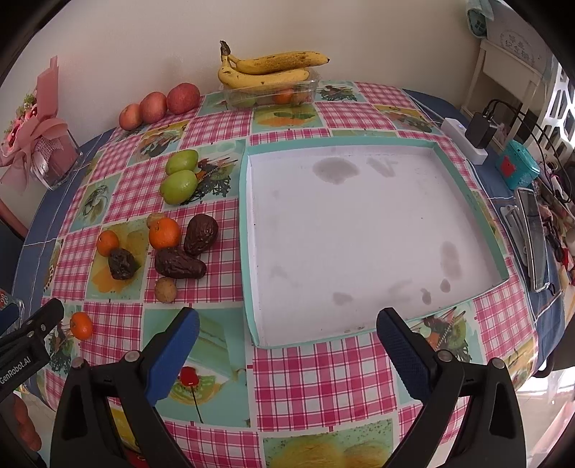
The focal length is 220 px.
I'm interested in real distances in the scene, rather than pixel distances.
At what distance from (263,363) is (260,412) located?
0.046 meters

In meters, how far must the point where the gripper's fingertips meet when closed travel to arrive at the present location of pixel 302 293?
0.071

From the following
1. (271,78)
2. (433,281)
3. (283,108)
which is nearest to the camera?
(433,281)

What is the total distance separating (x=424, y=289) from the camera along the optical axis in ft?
0.626

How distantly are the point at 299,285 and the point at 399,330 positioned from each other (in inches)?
4.96

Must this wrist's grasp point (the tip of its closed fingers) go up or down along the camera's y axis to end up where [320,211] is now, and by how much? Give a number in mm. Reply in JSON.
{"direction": "up", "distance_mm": 75}

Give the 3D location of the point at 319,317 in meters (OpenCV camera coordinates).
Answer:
(0.029, 0.062, 0.187)

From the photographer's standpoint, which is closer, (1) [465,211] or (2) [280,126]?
(1) [465,211]

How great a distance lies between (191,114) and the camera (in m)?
0.384

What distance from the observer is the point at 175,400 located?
0.495 feet

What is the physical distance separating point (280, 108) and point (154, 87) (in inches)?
14.10

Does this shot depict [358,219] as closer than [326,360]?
No

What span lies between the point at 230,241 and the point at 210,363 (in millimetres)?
127

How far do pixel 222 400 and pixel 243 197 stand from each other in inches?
7.78

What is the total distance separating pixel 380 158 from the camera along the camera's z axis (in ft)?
0.907

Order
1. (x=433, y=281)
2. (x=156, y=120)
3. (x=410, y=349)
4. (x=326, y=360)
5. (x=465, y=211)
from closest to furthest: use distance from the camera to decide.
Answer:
(x=410, y=349) → (x=326, y=360) → (x=433, y=281) → (x=465, y=211) → (x=156, y=120)

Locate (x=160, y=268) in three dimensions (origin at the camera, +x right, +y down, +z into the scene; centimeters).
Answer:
(-12.3, 2.0, 19.0)

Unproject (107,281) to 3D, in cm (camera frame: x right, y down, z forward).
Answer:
(-23.0, 4.4, 21.3)

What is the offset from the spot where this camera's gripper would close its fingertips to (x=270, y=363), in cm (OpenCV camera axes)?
(-1.5, 6.4, 4.2)

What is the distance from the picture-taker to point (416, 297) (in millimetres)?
188

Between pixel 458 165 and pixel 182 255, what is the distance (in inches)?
16.92

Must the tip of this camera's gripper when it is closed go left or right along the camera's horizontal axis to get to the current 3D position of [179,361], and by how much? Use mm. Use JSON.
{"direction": "left", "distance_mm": 48}

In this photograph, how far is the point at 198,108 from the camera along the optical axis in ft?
1.297

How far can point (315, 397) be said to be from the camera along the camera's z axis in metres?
0.154

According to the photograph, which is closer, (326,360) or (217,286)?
(326,360)

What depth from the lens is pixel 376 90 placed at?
398 mm

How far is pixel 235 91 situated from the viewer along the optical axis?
30.3 cm
